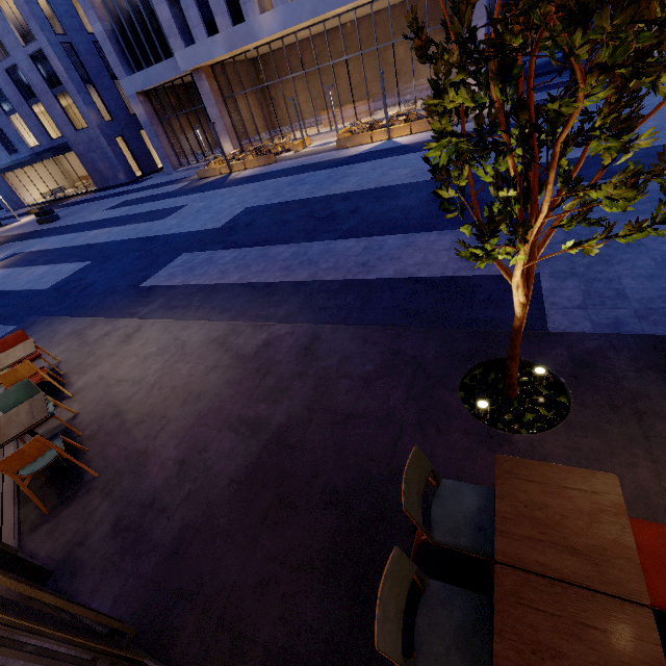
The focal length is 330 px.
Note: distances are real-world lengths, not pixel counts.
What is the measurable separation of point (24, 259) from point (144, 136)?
26871 mm

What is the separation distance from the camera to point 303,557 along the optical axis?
2.72m

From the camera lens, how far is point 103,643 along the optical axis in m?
2.05

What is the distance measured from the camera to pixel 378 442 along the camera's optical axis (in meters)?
3.37

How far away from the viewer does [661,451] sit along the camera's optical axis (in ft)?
8.79

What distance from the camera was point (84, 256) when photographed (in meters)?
14.1

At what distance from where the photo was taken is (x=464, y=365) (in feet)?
12.7

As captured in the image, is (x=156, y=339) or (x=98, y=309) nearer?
(x=156, y=339)

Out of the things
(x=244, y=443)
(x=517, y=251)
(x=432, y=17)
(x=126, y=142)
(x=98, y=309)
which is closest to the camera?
(x=517, y=251)

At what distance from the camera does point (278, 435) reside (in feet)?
12.3

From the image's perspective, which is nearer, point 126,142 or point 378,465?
point 378,465

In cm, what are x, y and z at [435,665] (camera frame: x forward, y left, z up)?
(174, -54, -174)

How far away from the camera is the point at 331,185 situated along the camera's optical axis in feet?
43.1

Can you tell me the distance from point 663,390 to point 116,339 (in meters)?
8.10

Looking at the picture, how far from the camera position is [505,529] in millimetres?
1871

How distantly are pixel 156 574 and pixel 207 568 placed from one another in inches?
19.0

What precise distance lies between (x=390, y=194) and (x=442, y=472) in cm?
950

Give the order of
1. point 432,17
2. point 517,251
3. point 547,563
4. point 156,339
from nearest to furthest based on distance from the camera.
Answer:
point 547,563
point 517,251
point 156,339
point 432,17

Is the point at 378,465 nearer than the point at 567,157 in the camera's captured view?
Yes

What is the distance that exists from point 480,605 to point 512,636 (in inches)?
14.3

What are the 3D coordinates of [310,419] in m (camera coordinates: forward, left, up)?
(3.80, 0.26, -0.99)

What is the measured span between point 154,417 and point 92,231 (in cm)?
1846

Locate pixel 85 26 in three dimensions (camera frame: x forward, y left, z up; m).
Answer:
(30.86, 22.90, 28.40)
